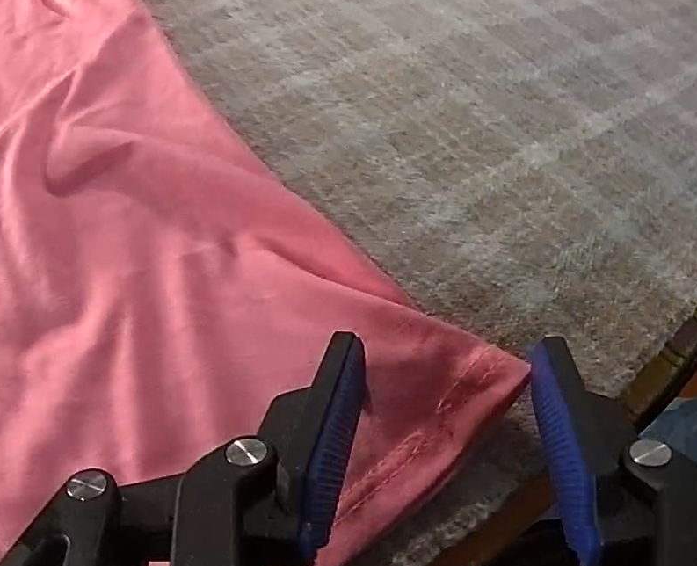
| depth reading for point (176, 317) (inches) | 5 |
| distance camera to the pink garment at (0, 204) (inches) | 6 |
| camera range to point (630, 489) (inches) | 3 |
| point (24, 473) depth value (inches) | 4 |
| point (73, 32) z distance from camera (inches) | 9 |
